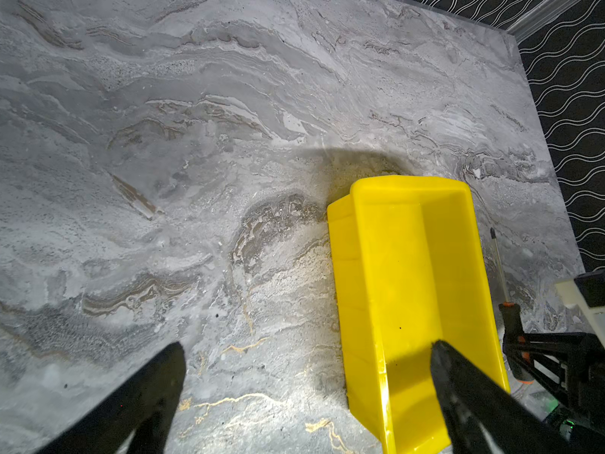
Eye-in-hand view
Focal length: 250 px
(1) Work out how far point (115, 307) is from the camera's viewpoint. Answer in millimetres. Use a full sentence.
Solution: The depth of point (115, 307) is 222 mm.
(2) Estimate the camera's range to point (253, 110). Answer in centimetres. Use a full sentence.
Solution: Point (253, 110) sits 29.4 cm from the camera.
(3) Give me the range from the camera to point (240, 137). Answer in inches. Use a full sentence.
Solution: The range from the camera to point (240, 137) is 11.2 in.
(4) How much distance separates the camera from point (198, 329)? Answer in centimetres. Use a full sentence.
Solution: The range from the camera to point (198, 329) is 24.3 cm.
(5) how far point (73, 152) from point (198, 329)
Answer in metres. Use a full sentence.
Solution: The vector from point (73, 152) to point (198, 329) has a length of 0.181 m.
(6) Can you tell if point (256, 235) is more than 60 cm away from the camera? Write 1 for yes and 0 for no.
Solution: 0
